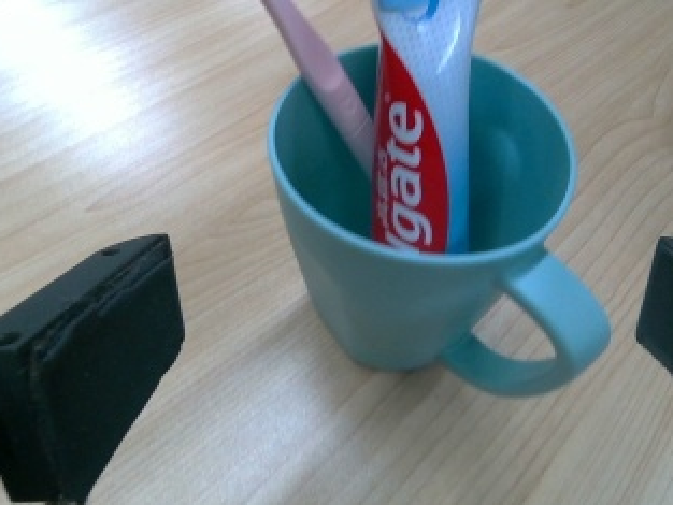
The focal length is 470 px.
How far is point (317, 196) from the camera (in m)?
0.173
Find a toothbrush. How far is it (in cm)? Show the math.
Pixel: (319, 65)
Edges: (313, 89), (344, 71)
Apparent span = sqrt((344 - 313)**2 + (89 - 71)**2) = 36 px
True span ~ 1.1 cm
Distance = focal length * true span / apparent span = 470 * 1.1 / 36 = 14.4 cm
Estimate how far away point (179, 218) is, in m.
0.232
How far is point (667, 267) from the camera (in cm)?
8.3
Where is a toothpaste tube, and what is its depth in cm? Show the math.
Pixel: (420, 177)
Edges: (377, 126), (467, 126)
Apparent span = 467 - 377 = 90 px
True span ~ 2.5 cm
Distance = focal length * true span / apparent span = 470 * 2.5 / 90 = 13.1 cm
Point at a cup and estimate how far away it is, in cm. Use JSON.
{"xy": [401, 301], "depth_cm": 13.0}
